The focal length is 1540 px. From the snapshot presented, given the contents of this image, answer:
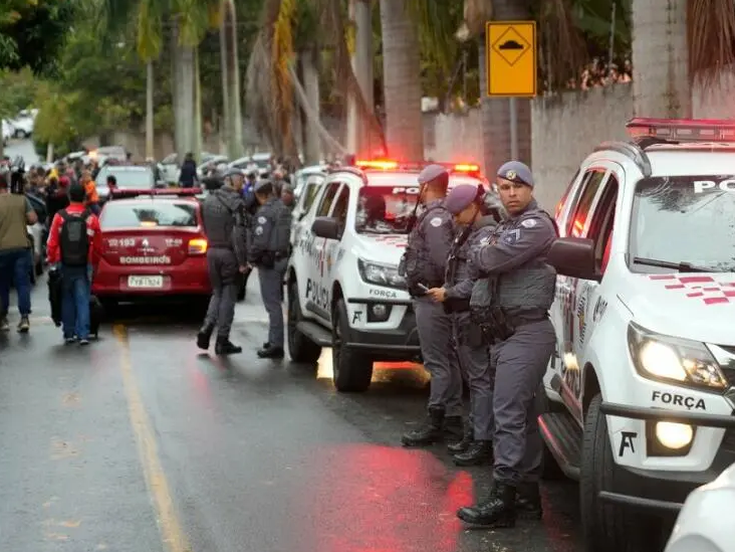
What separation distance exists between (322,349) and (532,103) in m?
12.1

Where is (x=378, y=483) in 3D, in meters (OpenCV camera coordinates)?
(0.07, 1.28, 9.58)

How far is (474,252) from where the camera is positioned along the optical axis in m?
8.47

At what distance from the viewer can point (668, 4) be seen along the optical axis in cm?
1379

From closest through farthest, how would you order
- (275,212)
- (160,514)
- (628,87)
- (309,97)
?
(160,514), (275,212), (628,87), (309,97)

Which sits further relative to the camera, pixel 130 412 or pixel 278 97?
pixel 278 97

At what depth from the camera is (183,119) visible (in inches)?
2483

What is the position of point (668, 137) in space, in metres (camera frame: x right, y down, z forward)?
(1.77, -0.81, 9.05)

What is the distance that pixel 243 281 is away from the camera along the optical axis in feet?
55.4

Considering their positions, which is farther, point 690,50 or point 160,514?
point 690,50

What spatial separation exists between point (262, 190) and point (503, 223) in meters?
7.58

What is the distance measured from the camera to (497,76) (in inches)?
610

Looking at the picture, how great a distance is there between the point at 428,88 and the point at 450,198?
34.9 metres

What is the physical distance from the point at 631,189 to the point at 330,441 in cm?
359

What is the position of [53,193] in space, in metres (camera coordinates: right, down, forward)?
(-5.86, -1.54, 28.82)

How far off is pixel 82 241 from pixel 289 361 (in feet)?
9.65

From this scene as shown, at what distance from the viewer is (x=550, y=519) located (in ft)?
28.4

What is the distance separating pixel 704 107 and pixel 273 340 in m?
6.06

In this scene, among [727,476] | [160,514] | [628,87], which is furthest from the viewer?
[628,87]

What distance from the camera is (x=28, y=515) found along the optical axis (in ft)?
28.7

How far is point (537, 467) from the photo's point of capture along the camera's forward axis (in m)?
8.57

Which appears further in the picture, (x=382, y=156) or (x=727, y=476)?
(x=382, y=156)

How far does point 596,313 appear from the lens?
7.94 metres
